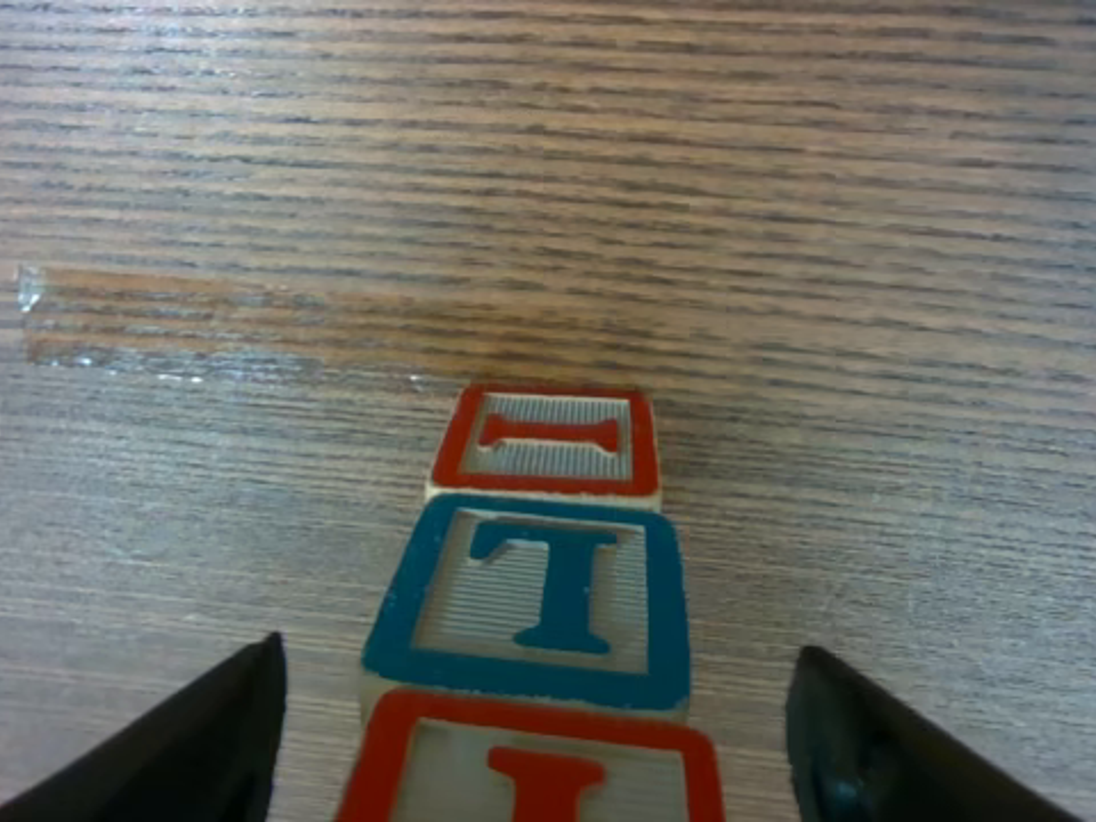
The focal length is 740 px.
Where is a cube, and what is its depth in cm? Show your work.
Position in the image: (480, 761)
Opposite edges: (359, 755), (713, 755)
Apparent size = 713 - 359 = 354 px
Actual size: about 2.9 cm
Depth = focal length * actual size / apparent size = 740 * 2.9 / 354 = 6.1 cm
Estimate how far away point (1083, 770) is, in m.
0.147
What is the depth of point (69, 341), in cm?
12.4
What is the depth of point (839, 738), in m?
0.078
